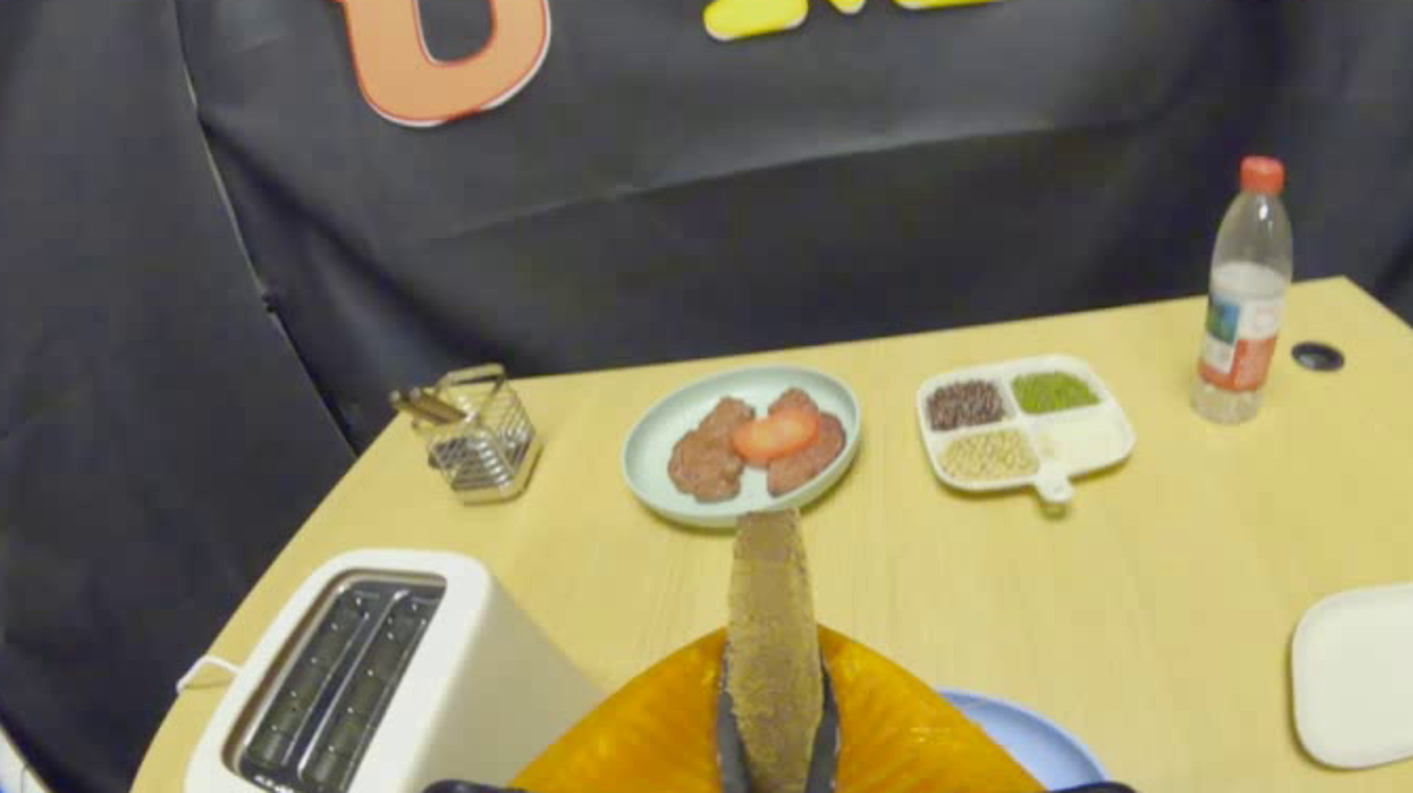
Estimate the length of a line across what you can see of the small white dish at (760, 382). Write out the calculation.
Physical size ≈ 20.5 cm
Edges: (624, 479), (859, 411)
Apparent size = √((859 - 624)² + (479 - 411)²) = 245 px
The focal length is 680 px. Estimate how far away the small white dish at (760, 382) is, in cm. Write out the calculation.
Distance = focal length × physical size / apparent size = 680 × 20.5 / 245 = 56.9 cm
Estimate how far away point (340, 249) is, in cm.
77.4
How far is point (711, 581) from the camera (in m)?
0.431
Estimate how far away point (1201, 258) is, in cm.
75.8
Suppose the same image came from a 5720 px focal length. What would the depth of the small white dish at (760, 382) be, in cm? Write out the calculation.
Distance = focal length × physical size / apparent size = 5720 × 20.5 / 245 = 478.6 cm
